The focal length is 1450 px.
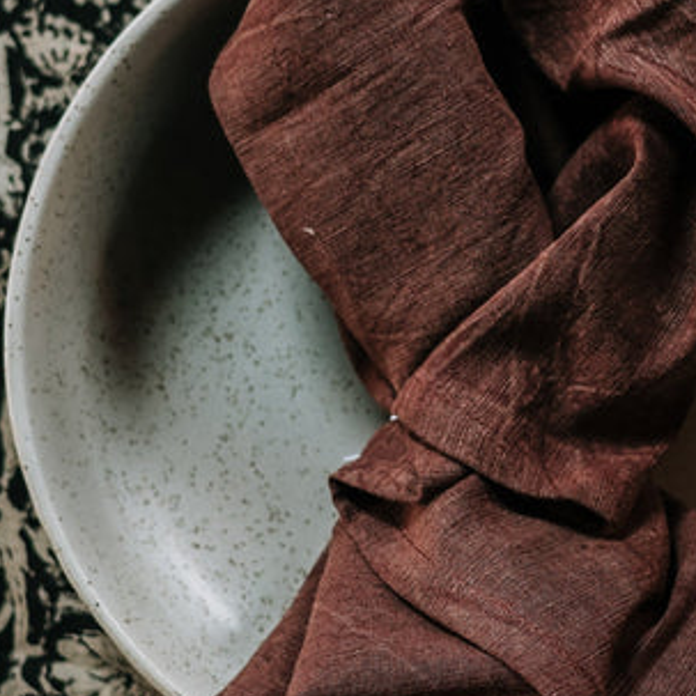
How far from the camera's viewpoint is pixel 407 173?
389 millimetres

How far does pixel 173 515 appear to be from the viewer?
47 cm

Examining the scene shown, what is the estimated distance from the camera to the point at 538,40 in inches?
16.4

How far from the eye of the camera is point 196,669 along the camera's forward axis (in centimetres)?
45

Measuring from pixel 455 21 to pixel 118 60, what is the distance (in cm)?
11

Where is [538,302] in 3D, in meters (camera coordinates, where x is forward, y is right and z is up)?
(0.38, 0.05, 0.01)

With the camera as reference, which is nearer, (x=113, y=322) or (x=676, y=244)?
(x=676, y=244)

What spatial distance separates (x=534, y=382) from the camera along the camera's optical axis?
0.39m

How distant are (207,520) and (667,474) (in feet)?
0.49

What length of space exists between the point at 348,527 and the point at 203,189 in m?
0.13

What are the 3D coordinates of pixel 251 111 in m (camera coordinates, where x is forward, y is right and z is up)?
(0.40, -0.03, 0.06)

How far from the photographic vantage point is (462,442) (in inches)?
15.1

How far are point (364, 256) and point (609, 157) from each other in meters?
0.07

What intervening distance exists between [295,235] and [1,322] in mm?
164

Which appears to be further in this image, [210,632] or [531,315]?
[210,632]

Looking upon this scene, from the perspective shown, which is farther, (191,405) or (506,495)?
(191,405)

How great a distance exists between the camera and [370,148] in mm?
390

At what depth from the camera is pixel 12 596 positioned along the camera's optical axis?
510mm

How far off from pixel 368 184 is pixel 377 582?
111 mm

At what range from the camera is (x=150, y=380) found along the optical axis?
478mm

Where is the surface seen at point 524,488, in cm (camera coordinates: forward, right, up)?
(39, 5, -4)
